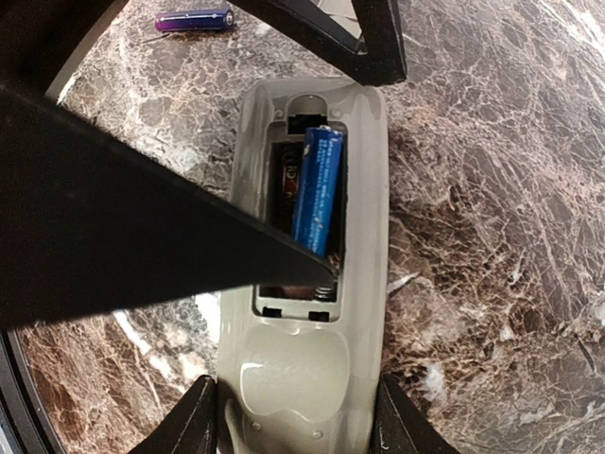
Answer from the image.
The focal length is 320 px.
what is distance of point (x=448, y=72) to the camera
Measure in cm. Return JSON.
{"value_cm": 11.3}
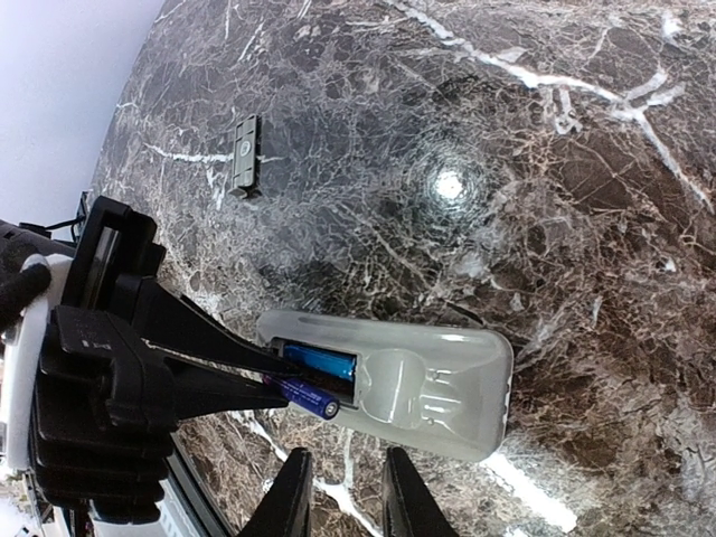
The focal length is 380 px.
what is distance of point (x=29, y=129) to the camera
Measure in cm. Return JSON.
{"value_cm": 49.4}
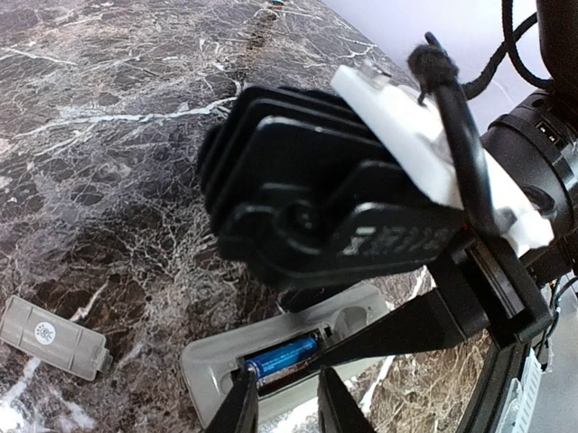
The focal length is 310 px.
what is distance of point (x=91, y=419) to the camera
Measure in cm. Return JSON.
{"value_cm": 10.4}
